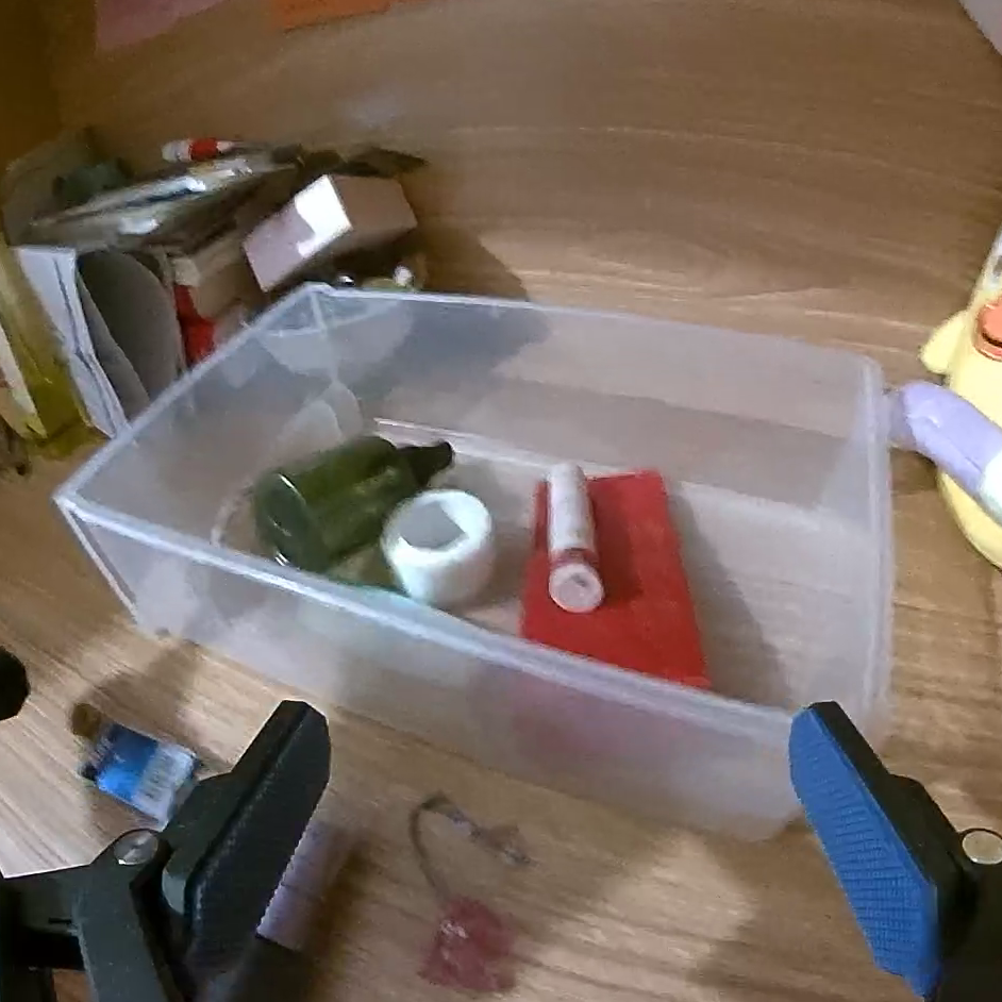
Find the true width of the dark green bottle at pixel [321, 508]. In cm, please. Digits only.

3.8

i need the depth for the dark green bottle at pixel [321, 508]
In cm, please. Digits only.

21.4

